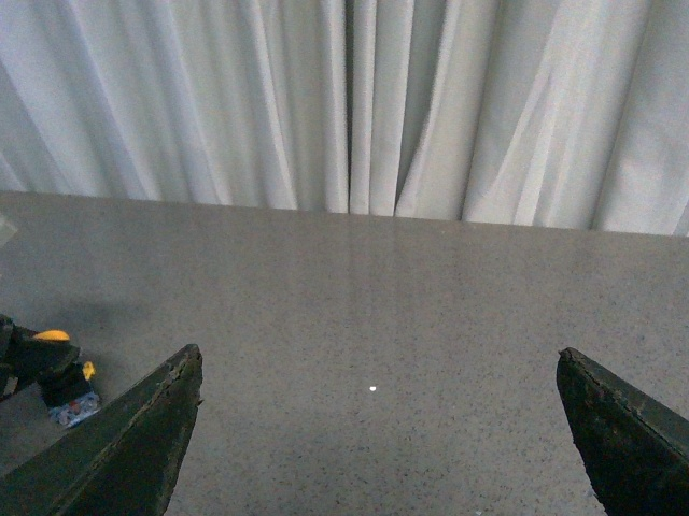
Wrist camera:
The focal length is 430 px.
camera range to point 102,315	0.493 m
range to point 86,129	0.750 m
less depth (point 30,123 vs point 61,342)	point 61,342
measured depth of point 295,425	0.359 m
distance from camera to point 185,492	0.311 m
